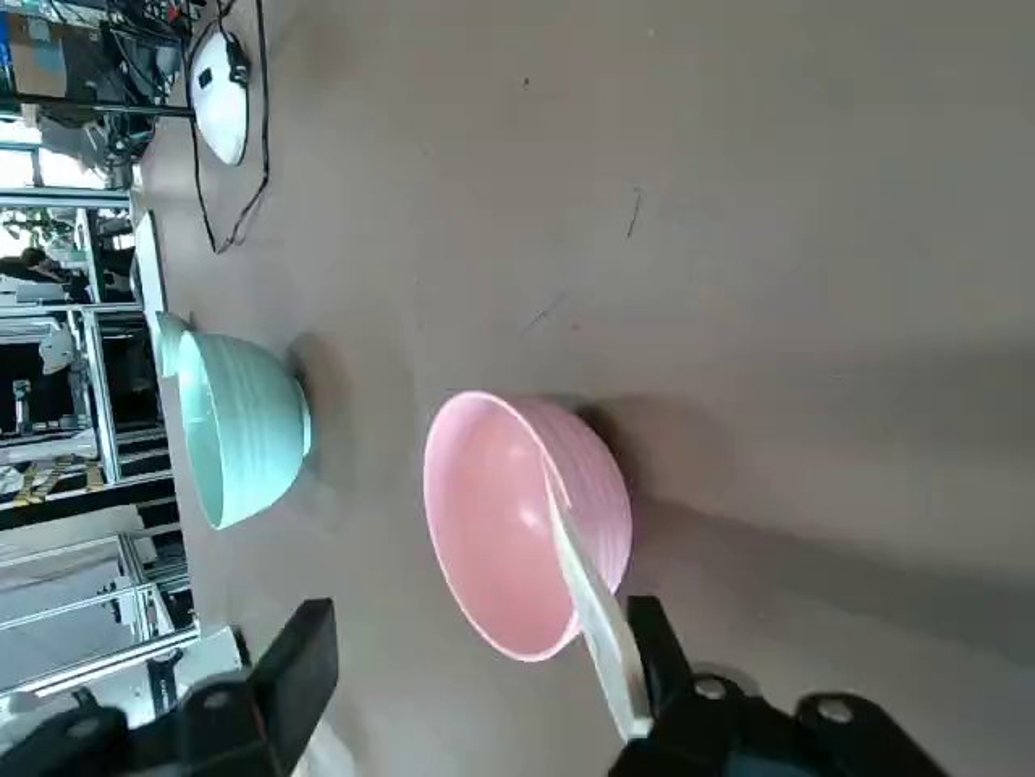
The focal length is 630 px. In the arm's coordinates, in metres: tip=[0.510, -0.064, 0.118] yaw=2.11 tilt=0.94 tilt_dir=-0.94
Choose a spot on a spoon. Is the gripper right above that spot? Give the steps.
Spoon: at (591, 622)
Spot straight below the gripper: (600, 566)
Offset right in the image ~ 0.006 m
Offset up in the image ~ -0.011 m
Image right, in the arm's axes = (cos(yaw), sin(yaw)) = (cos(2.11), sin(2.11)) = (-0.513, 0.858)
Image up, in the arm's axes = (-sin(yaw), cos(yaw)) = (-0.858, -0.513)
Move = offset right * image right + offset up * image up = 0.006 * (-0.513, 0.858) + (-0.011) * (-0.858, -0.513) = (0.006, 0.011) m
New position = tip + move = (0.510, -0.064) + (0.006, 0.011) = (0.516, -0.053) m
Distance to move = sqrt(0.006**2 + 0.011**2) = 0.013 m
Lined up (within 0.02 m)? 0.013 < 0.02, so yes
